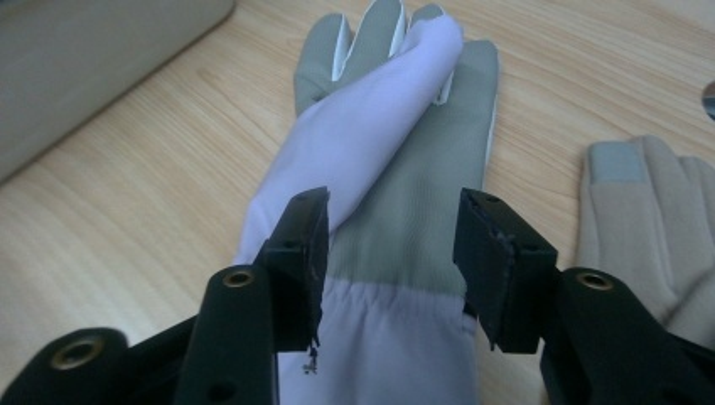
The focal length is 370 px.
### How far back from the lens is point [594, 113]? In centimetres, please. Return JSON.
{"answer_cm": 20.3}

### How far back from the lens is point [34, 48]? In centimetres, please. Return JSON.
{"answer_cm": 18.0}

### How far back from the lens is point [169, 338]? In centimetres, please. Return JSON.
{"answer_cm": 6.3}

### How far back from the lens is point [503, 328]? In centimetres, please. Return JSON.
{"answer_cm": 7.4}

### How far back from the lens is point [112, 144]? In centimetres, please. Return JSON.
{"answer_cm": 21.5}

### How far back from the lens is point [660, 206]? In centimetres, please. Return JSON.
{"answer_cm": 15.8}

